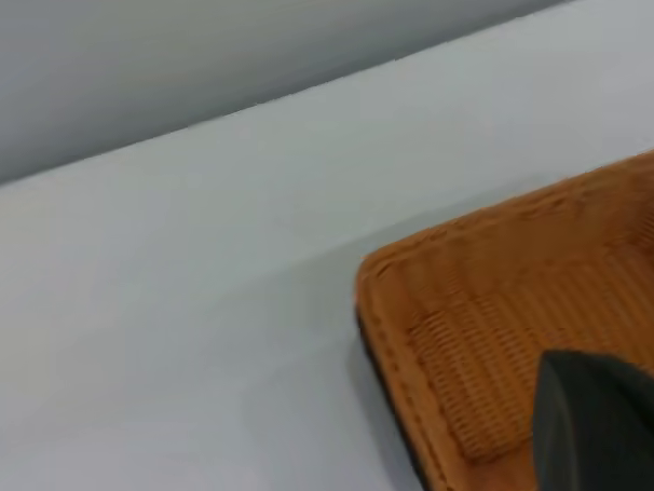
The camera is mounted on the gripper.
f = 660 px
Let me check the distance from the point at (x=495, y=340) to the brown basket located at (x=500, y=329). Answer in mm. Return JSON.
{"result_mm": 11}
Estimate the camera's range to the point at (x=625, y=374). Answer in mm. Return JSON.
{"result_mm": 111}
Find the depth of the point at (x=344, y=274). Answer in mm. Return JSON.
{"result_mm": 658}
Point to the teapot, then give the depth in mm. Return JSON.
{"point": null, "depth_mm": null}
